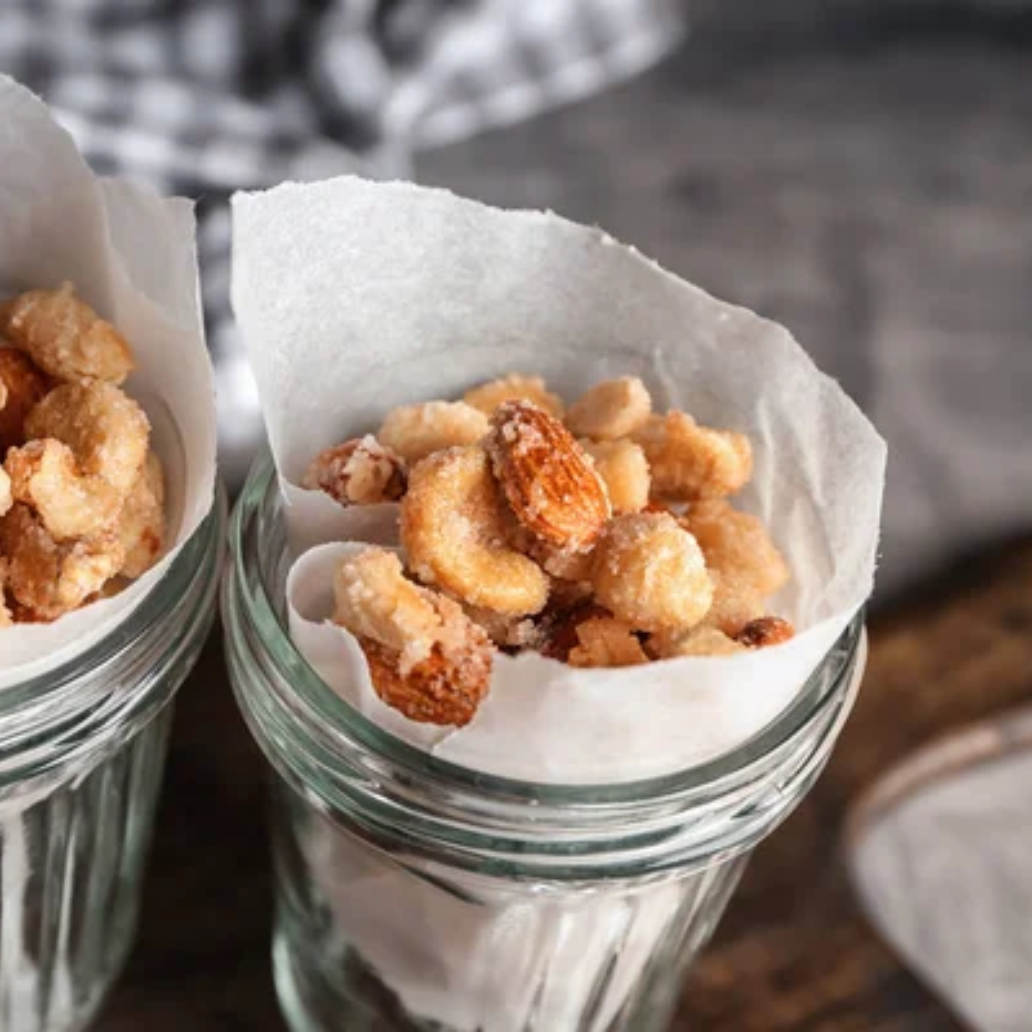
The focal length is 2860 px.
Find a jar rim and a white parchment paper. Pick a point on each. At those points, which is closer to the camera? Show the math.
Jar rim: at (496, 785), depth: about 35.1 cm
White parchment paper: at (574, 328), depth: about 39.5 cm
Comparison: 35.1 < 39.5
Closer: jar rim
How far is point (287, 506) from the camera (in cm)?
37.0
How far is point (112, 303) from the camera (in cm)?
39.0
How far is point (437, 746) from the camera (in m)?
0.349
